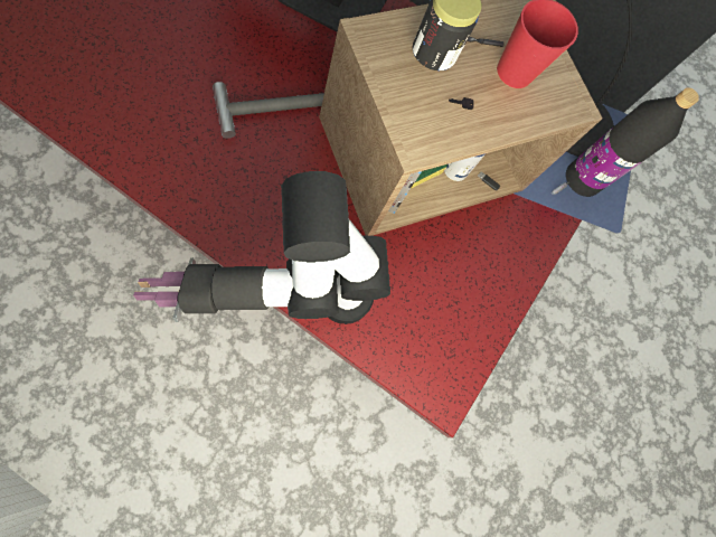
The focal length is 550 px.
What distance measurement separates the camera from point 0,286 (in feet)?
5.060

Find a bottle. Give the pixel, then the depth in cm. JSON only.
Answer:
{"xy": [630, 142], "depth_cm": 100.6}

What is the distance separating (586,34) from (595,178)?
551 millimetres

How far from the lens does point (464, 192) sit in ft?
3.680

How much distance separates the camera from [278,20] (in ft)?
3.866

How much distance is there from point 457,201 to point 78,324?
1128 mm

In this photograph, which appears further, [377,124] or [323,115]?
[323,115]

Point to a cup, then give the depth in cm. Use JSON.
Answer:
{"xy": [529, 53], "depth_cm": 80.1}

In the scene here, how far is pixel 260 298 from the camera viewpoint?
2.679 feet

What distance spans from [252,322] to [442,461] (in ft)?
2.307

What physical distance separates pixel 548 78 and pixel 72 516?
4.964 ft

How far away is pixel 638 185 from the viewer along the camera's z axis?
206.0 cm

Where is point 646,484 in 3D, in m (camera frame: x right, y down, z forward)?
(0.907, 0.681, 1.724)

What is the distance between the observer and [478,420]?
1685 mm

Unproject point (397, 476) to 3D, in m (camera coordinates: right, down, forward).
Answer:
(0.116, 0.605, 1.592)

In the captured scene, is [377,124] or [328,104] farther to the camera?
[328,104]

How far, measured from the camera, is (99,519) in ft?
4.666

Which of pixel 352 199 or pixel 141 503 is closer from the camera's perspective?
pixel 352 199

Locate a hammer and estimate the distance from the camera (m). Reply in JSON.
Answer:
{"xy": [255, 106], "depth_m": 1.081}

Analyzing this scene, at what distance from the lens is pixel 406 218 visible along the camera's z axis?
1.080 meters
